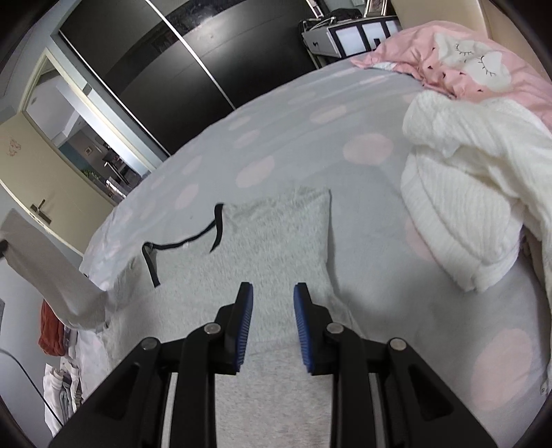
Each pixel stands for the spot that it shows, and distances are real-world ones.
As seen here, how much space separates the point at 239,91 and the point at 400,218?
5.192 ft

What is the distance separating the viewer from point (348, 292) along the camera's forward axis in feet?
0.55

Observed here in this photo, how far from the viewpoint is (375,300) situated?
151mm

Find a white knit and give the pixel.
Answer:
(466, 193)

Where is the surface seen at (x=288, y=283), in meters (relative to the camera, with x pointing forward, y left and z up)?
(0.199, -0.016, -0.051)

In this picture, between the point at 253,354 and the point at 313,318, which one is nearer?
the point at 313,318

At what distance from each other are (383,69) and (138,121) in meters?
1.78

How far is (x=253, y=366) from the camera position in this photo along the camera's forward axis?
166 millimetres

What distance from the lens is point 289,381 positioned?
144mm

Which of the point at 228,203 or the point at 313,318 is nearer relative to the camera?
the point at 313,318

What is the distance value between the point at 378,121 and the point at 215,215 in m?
0.30

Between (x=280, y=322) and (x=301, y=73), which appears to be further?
(x=301, y=73)

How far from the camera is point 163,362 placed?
0.201ft

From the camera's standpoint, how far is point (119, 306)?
13.19 inches

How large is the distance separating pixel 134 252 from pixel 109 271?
162 mm

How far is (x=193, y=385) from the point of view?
0.05 m

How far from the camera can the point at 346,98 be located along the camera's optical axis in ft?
1.14

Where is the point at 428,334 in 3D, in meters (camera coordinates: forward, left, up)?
(0.113, -0.119, -0.079)
